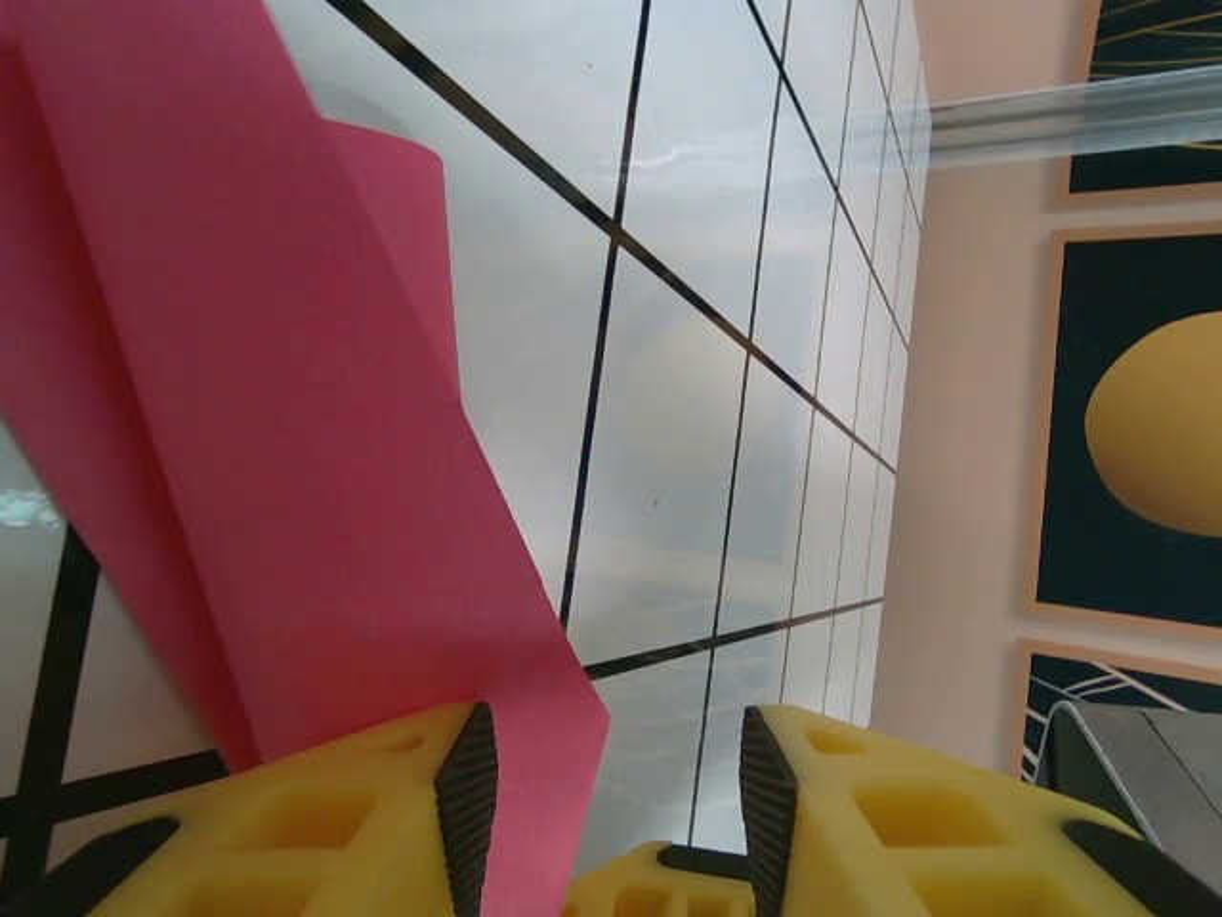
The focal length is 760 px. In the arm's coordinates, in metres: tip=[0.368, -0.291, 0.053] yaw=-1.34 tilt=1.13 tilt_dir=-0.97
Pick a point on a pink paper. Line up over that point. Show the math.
Pink paper: pixel (371, 581)
Where the gripper would land: (440, 693)
Gap right in the picture ~ -0.008 m
Gap up in the picture ~ 0.018 m
Picture right, in the arm's axes = (cos(yaw), sin(yaw)) = (cos(-1.34), sin(-1.34)) = (0.229, -0.973)
Picture up, in the arm's axes = (-sin(yaw), cos(yaw)) = (0.973, 0.229)
Move = gap right * picture right + gap up * picture up = -0.008 * (0.229, -0.973) + 0.018 * (0.973, 0.229) = (0.016, 0.012) m
New position = tip + move = (0.368, -0.291) + (0.016, 0.012) = (0.384, -0.279) m
Length of the move = sqrt(0.016**2 + 0.012**2) = 0.02000 m
Lined up to begin with (within 0.02 m)? 0.02000 >= 0.02, so no
